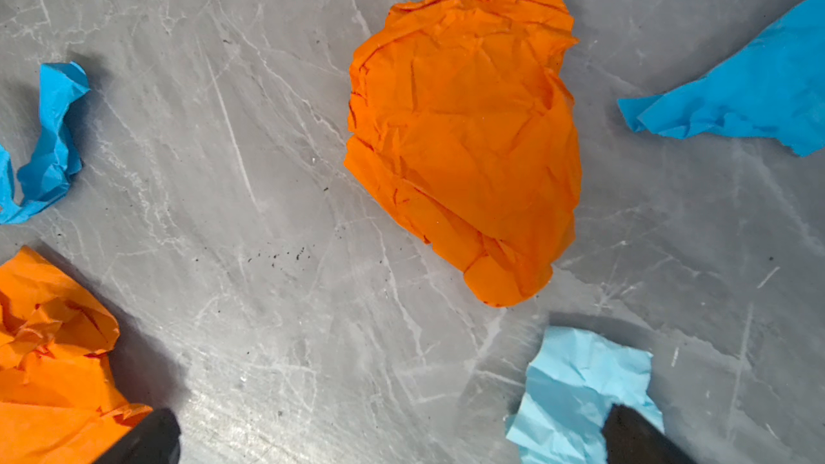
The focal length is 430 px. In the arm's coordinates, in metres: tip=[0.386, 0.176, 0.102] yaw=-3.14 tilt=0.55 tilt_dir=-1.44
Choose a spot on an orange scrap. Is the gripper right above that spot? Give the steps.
Orange scrap: pixel (464, 157)
Going straight down, the gripper lands at: (403, 328)
Offset right in the picture ≈ 0.023 m
Offset up in the picture ≈ 0.064 m
Picture right, in the arm's axes = (cos(yaw), sin(yaw)) = (cos(-3.14), sin(-3.14)) = (-1.000, -0.002)
Picture up, in the arm's axes = (-sin(yaw), cos(yaw)) = (0.002, -1.000)
Move = offset right × picture right + offset up × picture up = 0.023 × (-1.000, -0.002) + 0.064 × (0.002, -1.000) = (-0.023, -0.064) m
Goal = tip + move = (0.386, 0.176) + (-0.023, -0.064) = (0.363, 0.112) m
Distance to move = √((-0.023)² + (-0.064)²) = 0.068 m
Lined up (within 0.02 m)? 0.068 ≥ 0.02, so no
